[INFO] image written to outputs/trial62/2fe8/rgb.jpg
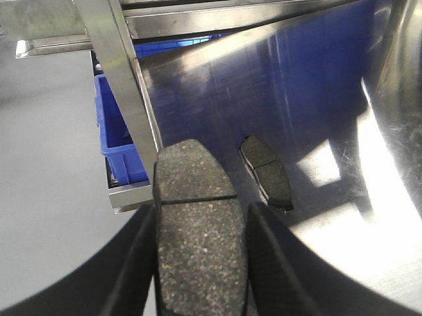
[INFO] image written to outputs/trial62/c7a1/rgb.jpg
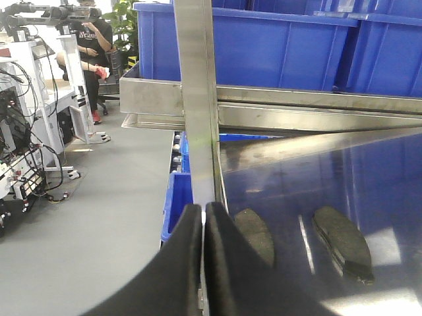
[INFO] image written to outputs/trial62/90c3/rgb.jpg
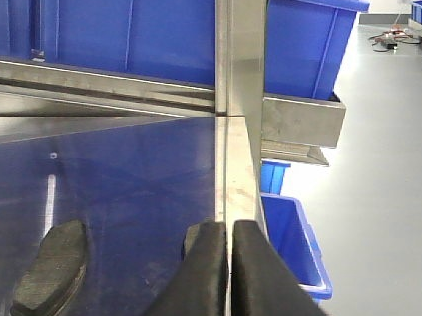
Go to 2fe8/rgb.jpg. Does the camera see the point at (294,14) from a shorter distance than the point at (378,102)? No.
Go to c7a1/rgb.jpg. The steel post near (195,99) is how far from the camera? Approx. 61.5 centimeters.
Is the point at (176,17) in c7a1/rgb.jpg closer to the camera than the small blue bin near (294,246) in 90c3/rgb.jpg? Yes.
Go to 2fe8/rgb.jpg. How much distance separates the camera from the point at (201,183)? Approx. 12.4 centimeters.
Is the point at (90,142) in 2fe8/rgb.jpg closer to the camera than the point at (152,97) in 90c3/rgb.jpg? No.
